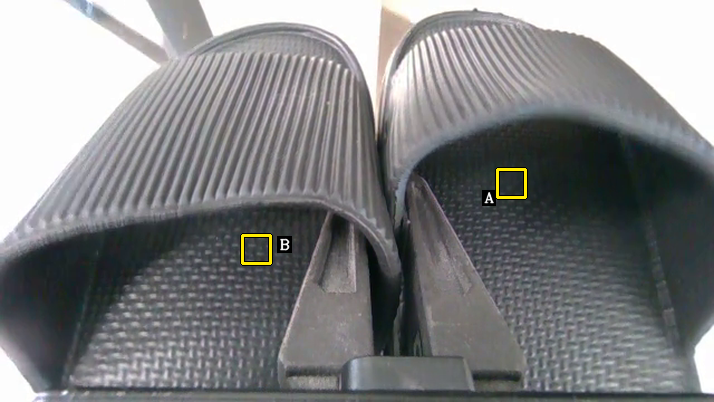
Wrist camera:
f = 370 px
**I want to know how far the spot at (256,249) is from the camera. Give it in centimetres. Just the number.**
10.5

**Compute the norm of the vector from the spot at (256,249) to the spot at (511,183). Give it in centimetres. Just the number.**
8.8

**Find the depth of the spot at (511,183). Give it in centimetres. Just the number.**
12.5

